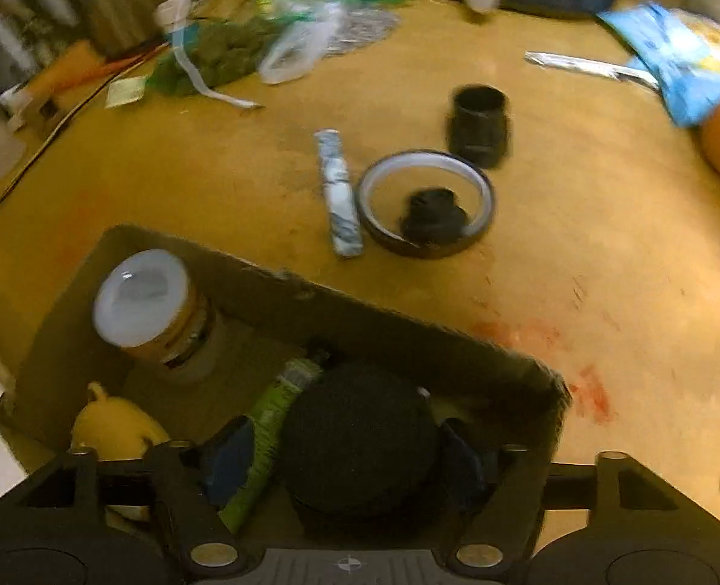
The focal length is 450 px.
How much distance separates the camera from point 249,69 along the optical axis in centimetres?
42.5

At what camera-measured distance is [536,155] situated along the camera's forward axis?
303 mm

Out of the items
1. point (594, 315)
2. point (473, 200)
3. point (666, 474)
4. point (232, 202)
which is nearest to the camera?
point (666, 474)

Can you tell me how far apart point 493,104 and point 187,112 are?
0.30 meters

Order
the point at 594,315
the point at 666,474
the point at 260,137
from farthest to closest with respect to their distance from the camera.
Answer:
the point at 260,137
the point at 594,315
the point at 666,474

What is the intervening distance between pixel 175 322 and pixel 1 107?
1.712 ft

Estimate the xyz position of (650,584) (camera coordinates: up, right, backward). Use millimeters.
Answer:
(-38, 39, -42)

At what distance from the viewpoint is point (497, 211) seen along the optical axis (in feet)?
0.92

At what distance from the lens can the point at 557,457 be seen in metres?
0.19

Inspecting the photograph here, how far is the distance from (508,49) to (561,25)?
108 millimetres

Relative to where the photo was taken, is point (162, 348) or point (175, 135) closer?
point (162, 348)

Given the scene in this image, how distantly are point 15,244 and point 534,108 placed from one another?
1.654 ft

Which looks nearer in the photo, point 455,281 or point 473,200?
point 455,281

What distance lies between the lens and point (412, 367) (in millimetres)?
197

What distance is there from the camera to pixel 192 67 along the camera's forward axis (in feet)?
1.33

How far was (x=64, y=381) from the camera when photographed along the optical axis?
0.686 feet

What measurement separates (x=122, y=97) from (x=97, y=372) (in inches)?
13.68

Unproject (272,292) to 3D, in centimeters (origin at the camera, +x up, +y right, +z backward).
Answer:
(0.0, -3.9, -19.9)

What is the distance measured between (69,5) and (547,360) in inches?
28.70

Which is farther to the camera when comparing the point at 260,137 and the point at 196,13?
the point at 196,13

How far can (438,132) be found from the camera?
1.086 ft

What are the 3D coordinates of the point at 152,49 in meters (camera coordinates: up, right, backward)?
(0.352, -0.291, -0.530)

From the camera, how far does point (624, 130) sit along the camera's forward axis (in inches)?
12.20
